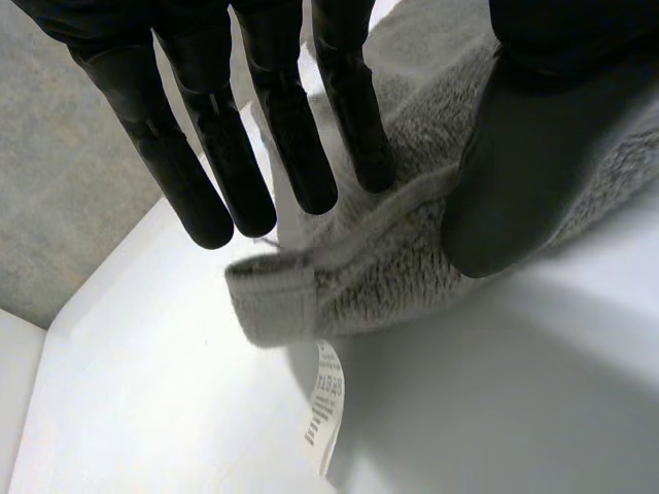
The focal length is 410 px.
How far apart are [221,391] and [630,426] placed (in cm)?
20.5

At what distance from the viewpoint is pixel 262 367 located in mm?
237

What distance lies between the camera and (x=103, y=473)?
0.272 m

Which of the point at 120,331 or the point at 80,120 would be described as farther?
the point at 80,120

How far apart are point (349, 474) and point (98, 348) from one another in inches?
14.19

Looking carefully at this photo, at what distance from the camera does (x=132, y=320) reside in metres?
0.408

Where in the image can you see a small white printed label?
(326, 404)

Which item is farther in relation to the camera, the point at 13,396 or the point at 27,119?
the point at 27,119

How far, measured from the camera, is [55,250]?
60.0 cm

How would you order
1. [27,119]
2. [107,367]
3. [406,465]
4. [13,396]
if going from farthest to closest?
1. [27,119]
2. [13,396]
3. [107,367]
4. [406,465]

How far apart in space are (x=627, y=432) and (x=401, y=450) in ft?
0.241

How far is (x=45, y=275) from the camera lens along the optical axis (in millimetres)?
603

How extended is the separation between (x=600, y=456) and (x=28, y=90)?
69.1 cm

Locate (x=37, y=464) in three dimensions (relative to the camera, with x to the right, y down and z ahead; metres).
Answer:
(-0.252, 0.185, 0.345)

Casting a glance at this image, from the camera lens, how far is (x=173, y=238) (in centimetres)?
48.5

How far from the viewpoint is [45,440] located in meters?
0.363

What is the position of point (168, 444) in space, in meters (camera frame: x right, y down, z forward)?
(-0.101, 0.121, 0.250)

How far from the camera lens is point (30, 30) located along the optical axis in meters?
0.517
